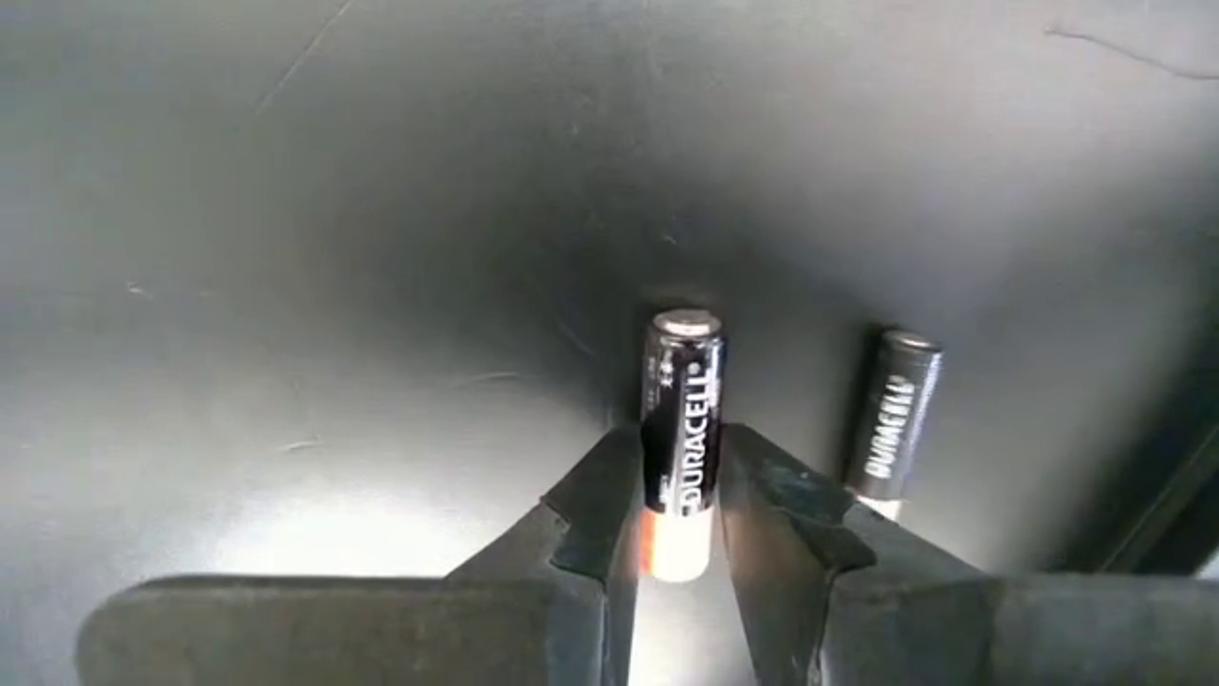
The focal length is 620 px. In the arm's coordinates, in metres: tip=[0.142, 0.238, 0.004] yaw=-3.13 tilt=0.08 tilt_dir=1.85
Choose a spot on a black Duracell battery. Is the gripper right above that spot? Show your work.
Black Duracell battery: at (680, 437)
Going straight down, the gripper lands at: (675, 451)
Offset right in the image ≈ 0.000 m
Offset up in the image ≈ 0.008 m
Image right, in the arm's axes = (cos(yaw), sin(yaw)) = (cos(-3.13), sin(-3.13)) = (-1.000, -0.012)
Image up, in the arm's axes = (-sin(yaw), cos(yaw)) = (0.012, -1.000)
Move = offset right × image right + offset up × image up = 0.000 × (-1.000, -0.012) + 0.008 × (0.012, -1.000) = (0.000, -0.008) m
New position = tip + move = (0.142, 0.238) + (0.000, -0.008) = (0.142, 0.230) m
Distance to move = √(0.000² + (-0.008)²) = 0.008 m
Lined up (within 0.02 m)? 0.008 < 0.02, so yes
